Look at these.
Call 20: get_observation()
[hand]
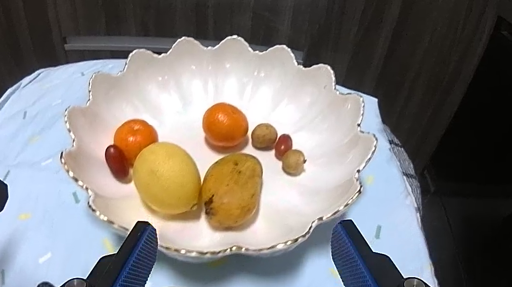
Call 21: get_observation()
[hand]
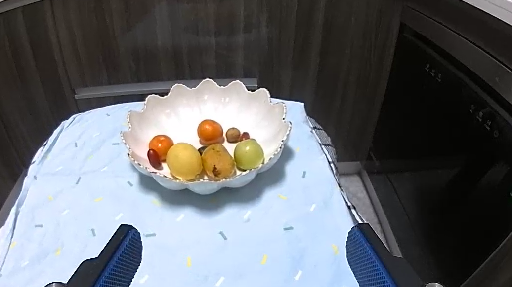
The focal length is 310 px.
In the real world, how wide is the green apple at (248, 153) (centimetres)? Around 4.7 cm across.
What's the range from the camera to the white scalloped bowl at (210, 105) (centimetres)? Close to 61.4 cm.
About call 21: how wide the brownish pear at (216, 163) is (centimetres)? Just about 5.0 cm.
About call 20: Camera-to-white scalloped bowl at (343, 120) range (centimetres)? Its depth is about 29.6 cm.
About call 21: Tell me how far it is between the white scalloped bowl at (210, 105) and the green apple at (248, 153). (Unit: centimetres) About 18.1 cm.
